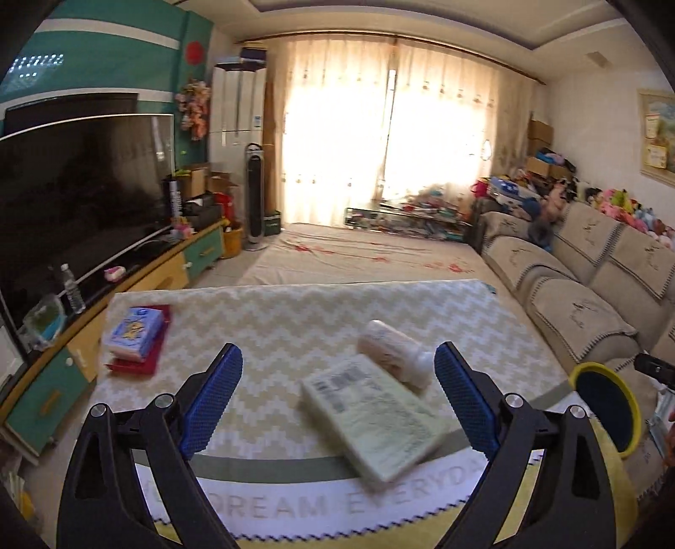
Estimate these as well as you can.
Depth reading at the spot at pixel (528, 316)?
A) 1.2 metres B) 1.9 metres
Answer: A
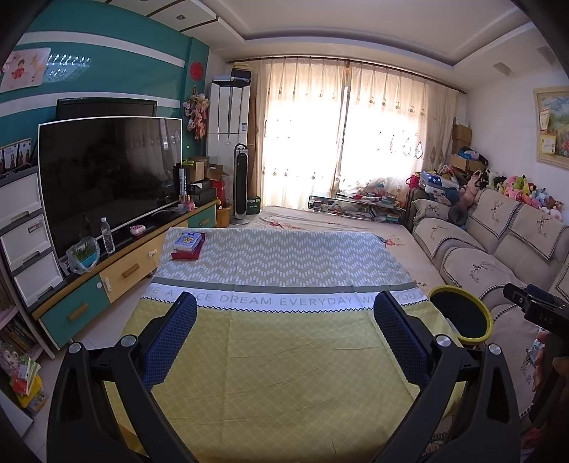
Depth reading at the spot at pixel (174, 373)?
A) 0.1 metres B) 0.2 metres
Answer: B
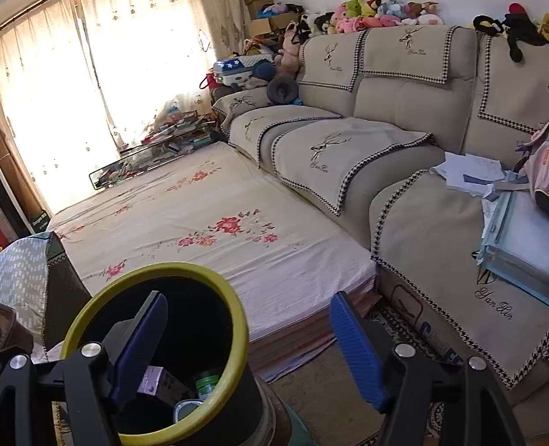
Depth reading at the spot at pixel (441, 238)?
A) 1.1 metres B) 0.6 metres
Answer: B
